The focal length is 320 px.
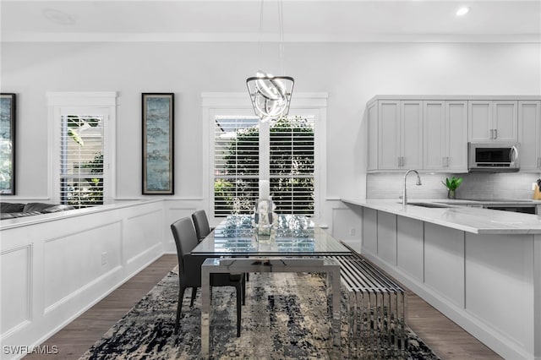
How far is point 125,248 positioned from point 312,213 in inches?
105

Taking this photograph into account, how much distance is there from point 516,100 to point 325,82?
2.64 m

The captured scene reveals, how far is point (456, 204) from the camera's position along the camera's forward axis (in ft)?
13.6

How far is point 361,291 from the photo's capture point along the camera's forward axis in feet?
6.51

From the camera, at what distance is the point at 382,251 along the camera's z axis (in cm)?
415

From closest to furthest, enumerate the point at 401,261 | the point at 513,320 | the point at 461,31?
the point at 513,320 → the point at 401,261 → the point at 461,31

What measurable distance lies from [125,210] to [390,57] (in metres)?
4.37

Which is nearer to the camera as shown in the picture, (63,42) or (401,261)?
(401,261)

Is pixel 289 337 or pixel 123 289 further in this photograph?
pixel 123 289

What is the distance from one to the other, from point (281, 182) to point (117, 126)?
266cm

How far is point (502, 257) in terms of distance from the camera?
208 cm

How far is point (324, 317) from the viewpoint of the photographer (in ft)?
8.48

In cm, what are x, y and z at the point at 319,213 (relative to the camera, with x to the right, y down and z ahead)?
(77, 52, 500)

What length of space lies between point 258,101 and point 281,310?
182 centimetres

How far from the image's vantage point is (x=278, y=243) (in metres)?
2.12

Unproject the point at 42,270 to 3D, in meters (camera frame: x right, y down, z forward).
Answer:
(-1.57, 0.63, 2.22)

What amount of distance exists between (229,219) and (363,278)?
1.54 m

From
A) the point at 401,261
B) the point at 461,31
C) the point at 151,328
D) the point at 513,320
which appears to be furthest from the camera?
the point at 461,31

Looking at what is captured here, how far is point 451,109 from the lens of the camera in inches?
178

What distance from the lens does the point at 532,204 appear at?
4.08 metres

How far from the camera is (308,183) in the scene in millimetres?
4992

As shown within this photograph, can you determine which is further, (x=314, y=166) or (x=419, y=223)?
(x=314, y=166)

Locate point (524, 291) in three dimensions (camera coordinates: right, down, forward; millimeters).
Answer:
(1495, 659, 1897)
